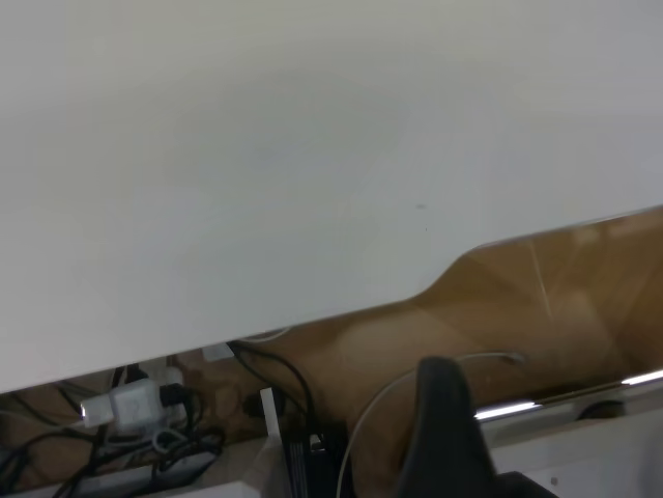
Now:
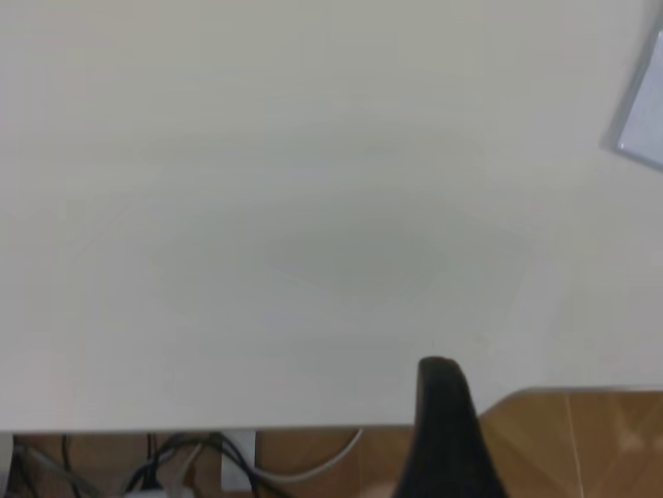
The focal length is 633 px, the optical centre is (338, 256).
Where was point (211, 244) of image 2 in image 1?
[111, 162]
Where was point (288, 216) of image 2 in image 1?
[189, 112]
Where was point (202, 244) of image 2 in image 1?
[100, 164]
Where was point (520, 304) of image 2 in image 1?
[457, 161]
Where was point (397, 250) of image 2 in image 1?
[317, 128]
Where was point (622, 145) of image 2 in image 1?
out of view
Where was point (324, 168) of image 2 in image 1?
[217, 46]
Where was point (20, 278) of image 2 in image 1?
out of view
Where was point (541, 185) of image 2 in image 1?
[462, 18]
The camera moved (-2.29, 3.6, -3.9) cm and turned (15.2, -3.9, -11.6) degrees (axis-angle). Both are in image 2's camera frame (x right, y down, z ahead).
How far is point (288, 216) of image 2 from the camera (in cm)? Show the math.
In image 1: (189, 112)
Lens distortion: small
Corrected for the turn = (189, 112) rotated by (-15.2, 3.9, 11.6) degrees = (251, 261)
Disparity in y = 261 - 216 = 45 px
Pixels from centre = 261 - 256 = 5 px
Depth = (focal length × move down - pixels from centre × move ahead) / disparity = (633 × 3.6 - 5 × (-3.9)) / 45 = (2278.8 - (-19.5)) / 45 = 2298.3 / 45 = 51.1 cm
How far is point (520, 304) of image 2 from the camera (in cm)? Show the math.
In image 1: (457, 161)
Lens distortion: small
Corrected for the turn = (457, 161) rotated by (-15.2, 3.9, 11.6) degrees = (502, 360)
Disparity in y = 360 - 304 = 56 px
Pixels from centre = 360 - 256 = 104 px
Depth = (focal length × move down - pixels from centre × move ahead) / disparity = (633 × 3.6 - 104 × (-3.9)) / 56 = (2278.8 - (-405.6)) / 56 = 2684.4 / 56 = 47.9 cm
